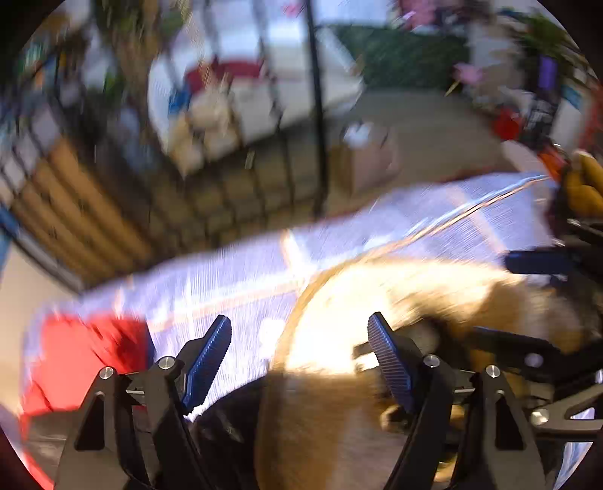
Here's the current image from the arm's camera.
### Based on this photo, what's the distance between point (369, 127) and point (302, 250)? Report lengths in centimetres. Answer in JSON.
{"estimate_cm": 88.5}

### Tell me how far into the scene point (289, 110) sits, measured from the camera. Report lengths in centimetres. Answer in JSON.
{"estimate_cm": 91.9}

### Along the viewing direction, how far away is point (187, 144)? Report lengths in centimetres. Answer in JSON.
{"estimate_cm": 87.0}

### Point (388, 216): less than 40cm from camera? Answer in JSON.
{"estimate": true}

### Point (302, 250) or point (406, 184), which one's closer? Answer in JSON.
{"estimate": "point (302, 250)"}

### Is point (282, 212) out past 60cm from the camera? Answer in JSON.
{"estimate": true}

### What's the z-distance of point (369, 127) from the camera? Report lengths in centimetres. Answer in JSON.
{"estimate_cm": 89.9}

